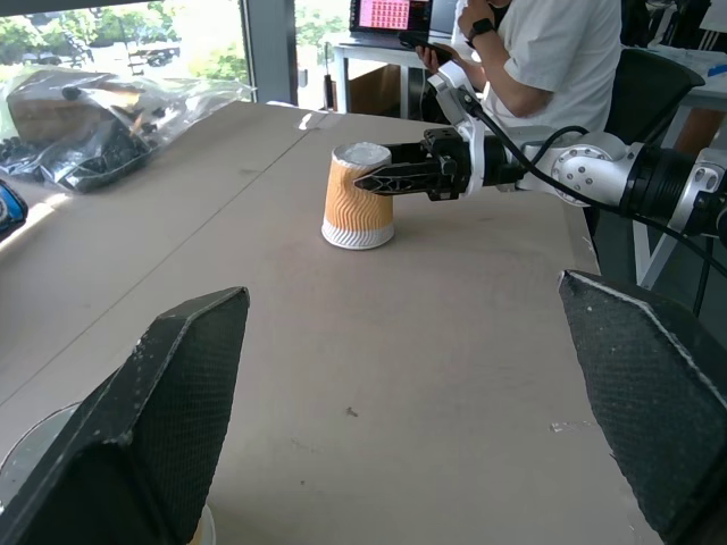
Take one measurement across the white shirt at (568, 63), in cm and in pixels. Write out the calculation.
Physical size ≈ 23.2 cm
Opposite edges: (508, 62), (617, 65)
Size in the image = √((617 - 508)² + (65 - 62)²) = 109 px
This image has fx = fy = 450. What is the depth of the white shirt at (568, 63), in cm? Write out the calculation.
Distance = focal length · physical size / size in the image = 450 · 23.2 / 109 = 95.8 cm
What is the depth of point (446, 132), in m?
0.392
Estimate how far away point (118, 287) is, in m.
0.368
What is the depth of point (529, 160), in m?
0.385
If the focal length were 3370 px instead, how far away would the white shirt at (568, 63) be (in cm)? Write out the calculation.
Distance = focal length · physical size / size in the image = 3370 · 23.2 / 109 = 717.3 cm
